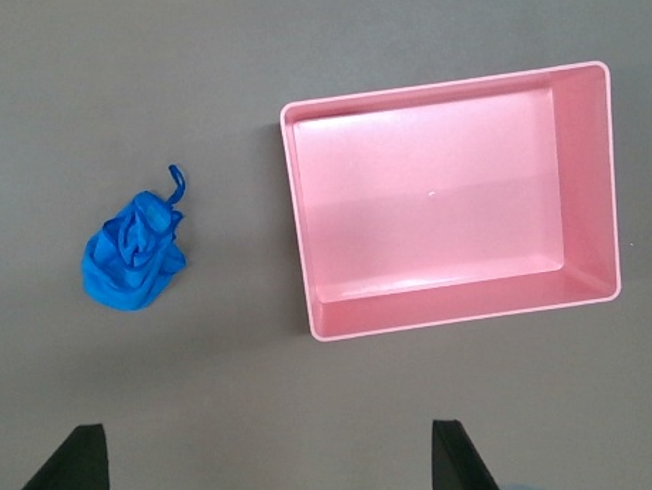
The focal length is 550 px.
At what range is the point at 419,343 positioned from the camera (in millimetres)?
679

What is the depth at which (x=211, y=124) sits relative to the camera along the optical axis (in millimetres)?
619

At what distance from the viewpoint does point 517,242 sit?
0.660 meters

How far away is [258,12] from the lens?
0.597m

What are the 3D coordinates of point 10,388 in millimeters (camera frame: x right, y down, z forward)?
(-390, 177, 667)

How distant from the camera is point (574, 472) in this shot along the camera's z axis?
2.371 ft

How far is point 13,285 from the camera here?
2.112 ft

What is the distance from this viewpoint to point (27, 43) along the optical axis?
59.2cm

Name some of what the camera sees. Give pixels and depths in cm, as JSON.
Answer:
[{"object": "pink bin", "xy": [316, 315], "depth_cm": 60.7}]

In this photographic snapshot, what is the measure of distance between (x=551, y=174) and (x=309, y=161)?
282 mm

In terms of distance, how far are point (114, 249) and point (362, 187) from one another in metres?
0.288

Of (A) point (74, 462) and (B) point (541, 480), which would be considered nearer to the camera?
(A) point (74, 462)

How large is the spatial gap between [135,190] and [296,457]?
0.387 meters

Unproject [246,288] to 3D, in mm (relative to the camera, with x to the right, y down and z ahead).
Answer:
(-95, 52, 658)

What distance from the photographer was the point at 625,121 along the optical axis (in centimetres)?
64.0

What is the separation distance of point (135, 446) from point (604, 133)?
0.648 meters

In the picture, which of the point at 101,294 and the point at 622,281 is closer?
the point at 101,294

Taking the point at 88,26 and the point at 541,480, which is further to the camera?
the point at 541,480
